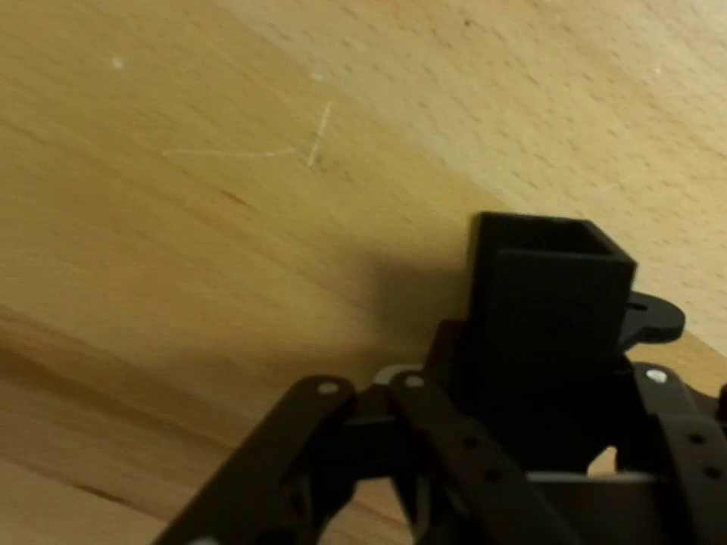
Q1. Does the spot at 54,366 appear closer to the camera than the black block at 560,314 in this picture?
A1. No

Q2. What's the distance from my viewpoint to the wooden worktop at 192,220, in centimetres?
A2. Approx. 14.8 centimetres

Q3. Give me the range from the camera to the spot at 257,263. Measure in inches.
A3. Approx. 6.0 inches

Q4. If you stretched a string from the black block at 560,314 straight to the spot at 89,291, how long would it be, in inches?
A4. Approx. 4.8 inches

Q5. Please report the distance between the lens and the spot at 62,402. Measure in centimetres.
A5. Approx. 16.6 centimetres

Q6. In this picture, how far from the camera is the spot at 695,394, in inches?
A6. Approx. 4.8 inches

